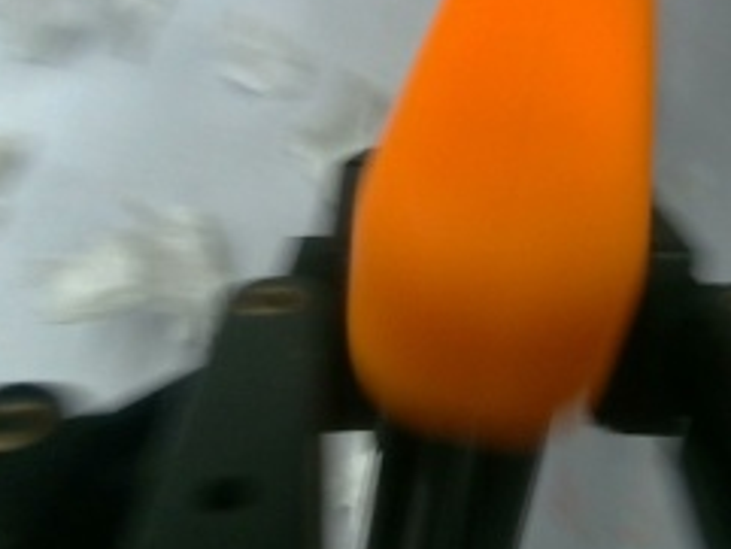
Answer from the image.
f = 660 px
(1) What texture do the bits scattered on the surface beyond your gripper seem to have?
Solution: Crumpled and uneven
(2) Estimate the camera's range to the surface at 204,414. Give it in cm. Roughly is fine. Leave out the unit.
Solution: 7
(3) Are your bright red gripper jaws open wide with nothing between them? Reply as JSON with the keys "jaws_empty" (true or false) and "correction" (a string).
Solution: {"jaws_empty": false, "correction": "The gripper jaws are black, not bright red, and there is something orange between them."}
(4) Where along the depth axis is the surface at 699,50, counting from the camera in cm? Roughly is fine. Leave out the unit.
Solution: 21
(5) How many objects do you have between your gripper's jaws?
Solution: There is one object between the jaws.
